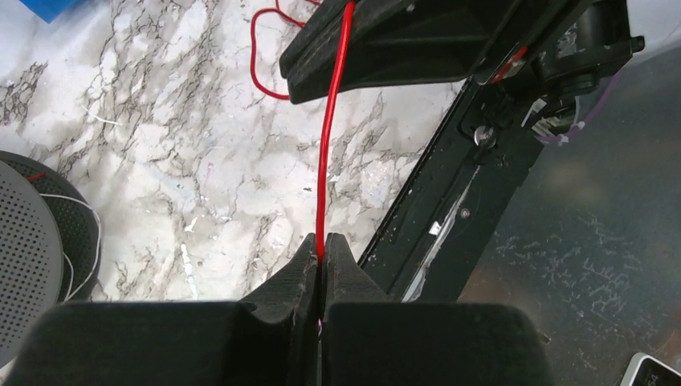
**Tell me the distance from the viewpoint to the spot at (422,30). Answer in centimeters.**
12.8 cm

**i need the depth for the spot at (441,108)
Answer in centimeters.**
42.5 cm

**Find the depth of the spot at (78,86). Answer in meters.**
0.344 m

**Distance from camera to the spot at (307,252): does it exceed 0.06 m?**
yes

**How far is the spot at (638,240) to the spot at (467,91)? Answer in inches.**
12.9 in

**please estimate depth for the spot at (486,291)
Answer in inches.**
17.0 in

